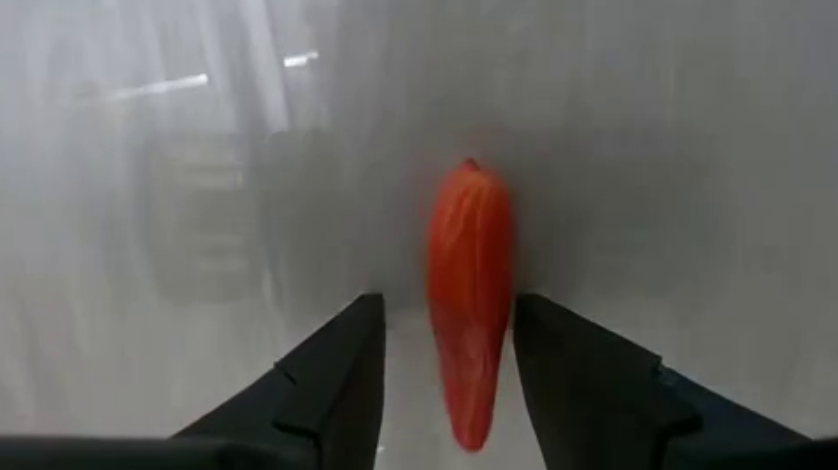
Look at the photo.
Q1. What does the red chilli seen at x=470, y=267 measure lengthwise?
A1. 5.5 centimetres

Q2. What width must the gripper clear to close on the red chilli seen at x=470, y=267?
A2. 1.5 centimetres

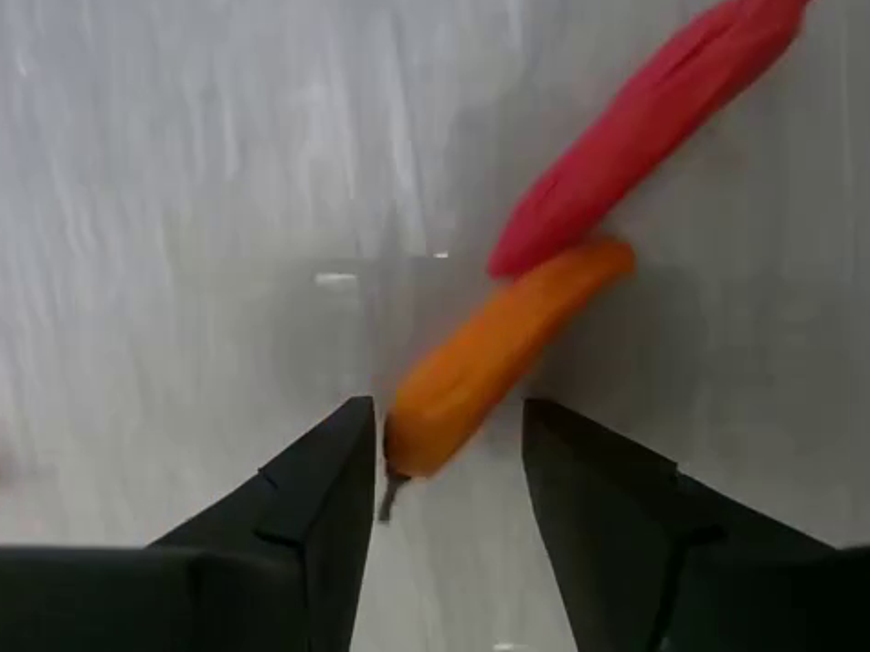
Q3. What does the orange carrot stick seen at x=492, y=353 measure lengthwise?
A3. 5.1 centimetres

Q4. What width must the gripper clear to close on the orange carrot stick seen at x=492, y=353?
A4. 1.3 centimetres

